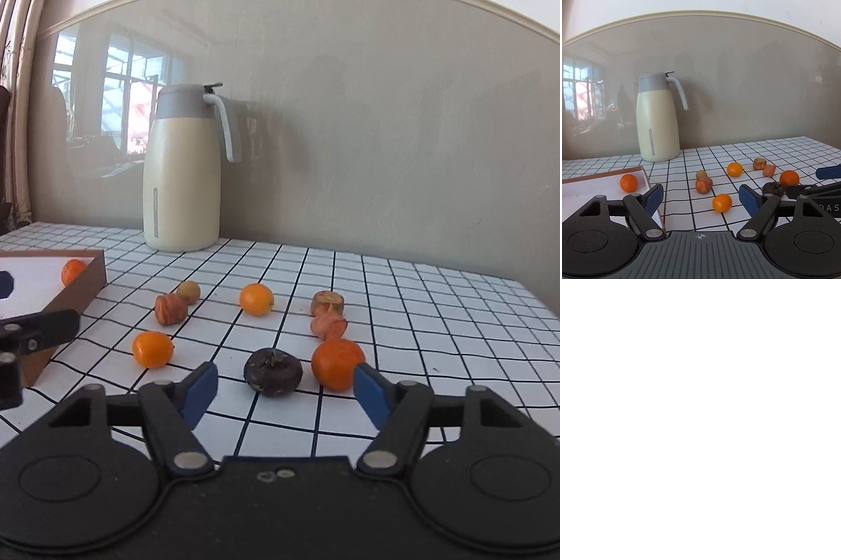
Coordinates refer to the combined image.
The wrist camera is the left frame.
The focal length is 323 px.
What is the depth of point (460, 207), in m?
0.513
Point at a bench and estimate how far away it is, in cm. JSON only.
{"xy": [446, 310], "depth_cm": 38.2}
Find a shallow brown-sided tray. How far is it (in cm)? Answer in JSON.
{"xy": [91, 276], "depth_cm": 32.4}
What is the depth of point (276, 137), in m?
0.523
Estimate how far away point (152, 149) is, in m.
0.436
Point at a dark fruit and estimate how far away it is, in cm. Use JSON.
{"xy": [273, 372], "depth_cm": 22.4}
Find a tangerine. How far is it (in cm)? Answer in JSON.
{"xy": [337, 363], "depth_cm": 22.7}
